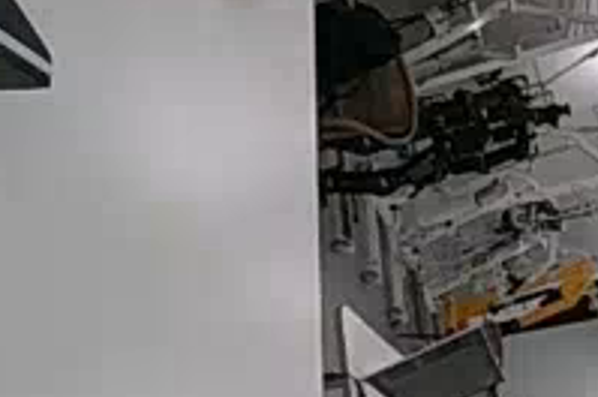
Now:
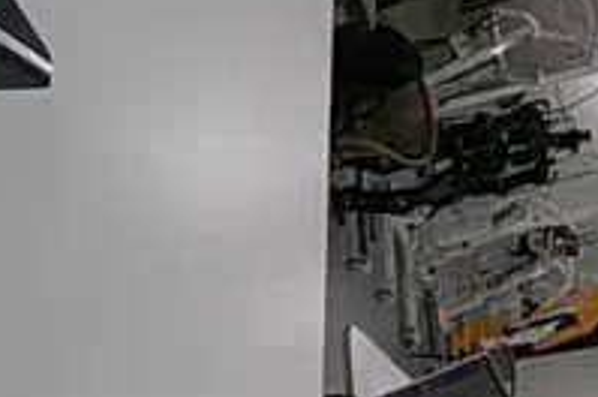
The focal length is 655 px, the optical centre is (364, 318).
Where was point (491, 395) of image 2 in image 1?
[482, 369]
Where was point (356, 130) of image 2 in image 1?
[336, 111]
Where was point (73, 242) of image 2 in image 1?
[82, 221]
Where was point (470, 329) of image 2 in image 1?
[456, 307]
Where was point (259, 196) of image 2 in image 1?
[253, 176]
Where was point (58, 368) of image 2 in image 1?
[76, 343]
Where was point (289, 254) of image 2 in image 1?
[284, 232]
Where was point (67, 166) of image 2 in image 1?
[72, 147]
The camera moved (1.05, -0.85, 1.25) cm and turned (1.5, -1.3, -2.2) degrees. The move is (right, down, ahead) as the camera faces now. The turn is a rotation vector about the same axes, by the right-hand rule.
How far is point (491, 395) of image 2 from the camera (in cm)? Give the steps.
Match in image 1: (482, 369)
Lens distortion: small
With the camera's turn undone = (482, 369) rotated by (-1.5, 1.3, 2.2) degrees = (495, 391)
Disparity in x = 495 - 491 = 4 px, too small to triangulate
Estimated depth: about 128.7 cm
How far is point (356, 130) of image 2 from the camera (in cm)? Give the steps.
Match in image 1: (336, 111)
Lens distortion: small
With the camera's turn undone = (336, 111) rotated by (-1.5, 1.3, 2.2) degrees = (359, 129)
Disparity in x = 359 - 356 = 3 px, too small to triangulate
Estimated depth: about 245.4 cm
